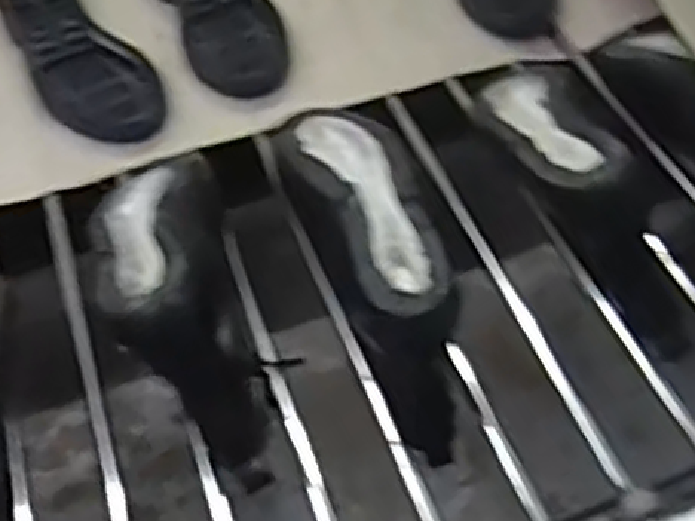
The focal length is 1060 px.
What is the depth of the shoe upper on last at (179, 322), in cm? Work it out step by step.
Endpoints: (172, 158), (250, 491)
Real span ≈ 22.4 cm
Span in the image = sqrt((250 - 172)^2 + (491 - 158)^2) = 342 px
Depth = focal length * real span / span in the image = 1060 * 22.4 / 342 = 69.4 cm
